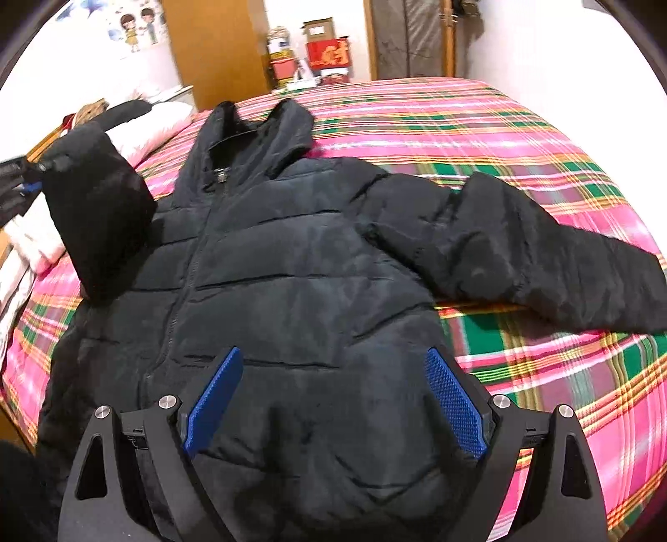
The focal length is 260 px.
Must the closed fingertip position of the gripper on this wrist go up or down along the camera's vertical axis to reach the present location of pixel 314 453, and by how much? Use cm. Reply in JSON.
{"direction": "down", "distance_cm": 7.0}

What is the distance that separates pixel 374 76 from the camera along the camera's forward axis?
199.8 centimetres

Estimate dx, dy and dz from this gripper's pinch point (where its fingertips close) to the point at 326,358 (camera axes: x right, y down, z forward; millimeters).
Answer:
(-5, 17, 41)

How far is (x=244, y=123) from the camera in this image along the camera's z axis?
16.73 inches

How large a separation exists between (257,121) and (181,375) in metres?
0.525

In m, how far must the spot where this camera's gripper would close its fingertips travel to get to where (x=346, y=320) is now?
0.060

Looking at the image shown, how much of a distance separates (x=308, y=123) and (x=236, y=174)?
13.5 centimetres

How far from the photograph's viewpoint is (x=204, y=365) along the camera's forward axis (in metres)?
0.176

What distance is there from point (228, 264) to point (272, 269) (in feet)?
0.181

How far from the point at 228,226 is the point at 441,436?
298mm

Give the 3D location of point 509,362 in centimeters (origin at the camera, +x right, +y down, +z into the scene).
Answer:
(15.1, 7.0, 17.1)

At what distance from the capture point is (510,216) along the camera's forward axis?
0.629 ft

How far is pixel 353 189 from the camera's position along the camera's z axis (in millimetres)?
282

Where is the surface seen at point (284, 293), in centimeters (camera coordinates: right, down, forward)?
(-4.0, 1.1, 21.2)

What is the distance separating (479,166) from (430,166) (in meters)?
0.090

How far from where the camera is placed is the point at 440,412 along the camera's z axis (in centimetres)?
13.3

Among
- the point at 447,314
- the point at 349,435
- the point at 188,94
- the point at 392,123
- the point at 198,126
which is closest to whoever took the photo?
the point at 349,435

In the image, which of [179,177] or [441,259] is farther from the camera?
[179,177]

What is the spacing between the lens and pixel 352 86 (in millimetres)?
830

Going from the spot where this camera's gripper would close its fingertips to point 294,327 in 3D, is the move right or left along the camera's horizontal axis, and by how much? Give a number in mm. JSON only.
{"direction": "left", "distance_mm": 29}

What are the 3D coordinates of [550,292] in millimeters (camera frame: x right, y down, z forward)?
(192, 10, 163)

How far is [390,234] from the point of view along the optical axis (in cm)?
22.2

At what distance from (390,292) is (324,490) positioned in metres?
0.152

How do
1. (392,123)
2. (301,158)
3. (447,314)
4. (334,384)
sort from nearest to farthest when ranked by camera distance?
(334,384) < (447,314) < (301,158) < (392,123)

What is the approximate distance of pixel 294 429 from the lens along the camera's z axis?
0.142m

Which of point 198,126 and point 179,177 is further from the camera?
point 198,126

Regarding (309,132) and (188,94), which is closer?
(309,132)
